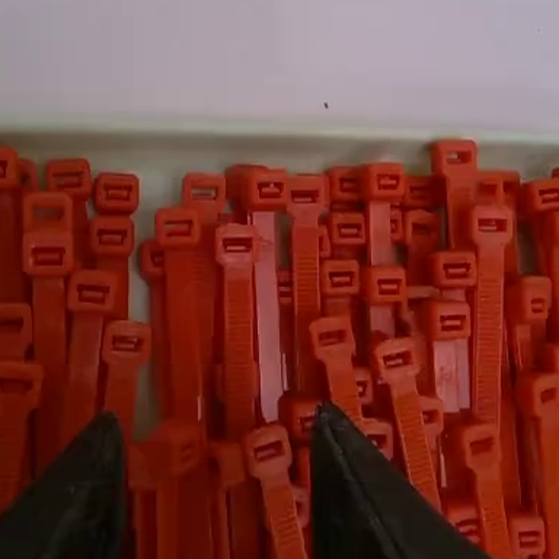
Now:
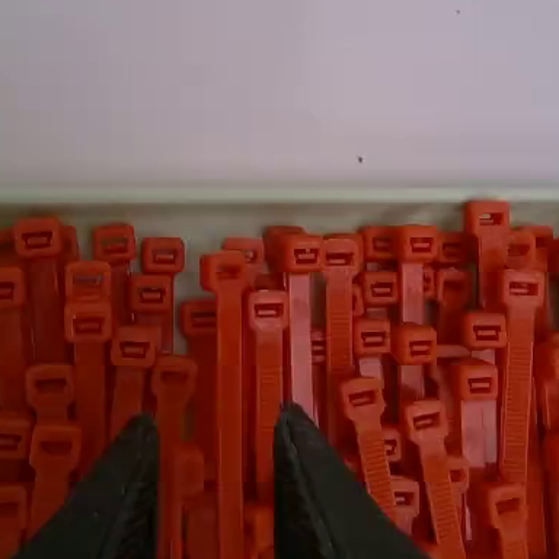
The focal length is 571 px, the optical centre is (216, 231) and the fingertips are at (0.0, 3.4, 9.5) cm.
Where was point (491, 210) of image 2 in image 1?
[458, 149]
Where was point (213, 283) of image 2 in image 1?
[175, 219]
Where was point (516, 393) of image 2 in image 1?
[487, 332]
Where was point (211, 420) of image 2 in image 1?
[175, 363]
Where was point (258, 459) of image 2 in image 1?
[228, 398]
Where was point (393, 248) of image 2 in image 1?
[360, 187]
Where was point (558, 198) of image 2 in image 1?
[525, 140]
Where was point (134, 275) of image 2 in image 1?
[92, 217]
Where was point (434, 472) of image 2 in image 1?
[406, 413]
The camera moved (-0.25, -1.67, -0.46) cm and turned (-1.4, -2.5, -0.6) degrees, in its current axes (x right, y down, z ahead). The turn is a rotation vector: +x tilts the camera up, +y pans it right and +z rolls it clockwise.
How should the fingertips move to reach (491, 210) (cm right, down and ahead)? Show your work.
Same point in image 1: (458, 149)
Lens distortion: small
Without the rotation = (458, 149) rotated by (1.4, 2.5, 0.6) degrees = (490, 136)
Disparity in y = 136 - 210 = -74 px
Pixels from centre = 136 - 231 = -95 px
Depth = (focal length · move down - pixels from centre · move ahead) / disparity = (571 · (-1.67) - (-95) · (-0.46)) / (-74) = (-953.57 - 43.7) / (-74) = -997.27 / (-74) = 13.5 cm
Right of the camera = (x - centre x) · depth / focal length = (491 - 216) · 13.5 / 571 = 6.5 cm
Down from the camera = (y - centre y) · depth / focal length = (210 - 231) · 13.5 / 571 = -0.5 cm
Offset = (right, down, depth) - fingertips = (6.5, -0.5, 13.5) - (0.0, 3.4, 9.5) = (6.5, -3.9, 4.0) cm
Between the fingers? no
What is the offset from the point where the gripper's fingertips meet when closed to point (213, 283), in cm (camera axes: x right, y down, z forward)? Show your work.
Same point in image 1: (175, 219)
Lens distortion: small
Without the rotation = (175, 219) rotated by (1.4, 2.5, 0.6) degrees = (200, 205)
Disparity in y = 205 - 283 = -78 px
Pixels from centre = 205 - 231 = -26 px
Depth = (focal length · move down - pixels from centre · move ahead) / disparity = (571 · (-1.67) - (-26) · (-0.46)) / (-78) = (-953.57 - 11.96) / (-78) = -965.53 / (-78) = 12.4 cm
Right of the camera = (x - centre x) · depth / focal length = (213 - 216) · 12.4 / 571 = -0.1 cm
Down from the camera = (y - centre y) · depth / focal length = (283 - 231) · 12.4 / 571 = 1.1 cm
Offset = (right, down, depth) - fingertips = (-0.1, 1.1, 12.4) - (0.0, 3.4, 9.5) = (-0.1, -2.3, 2.9) cm
Between the fingers? no
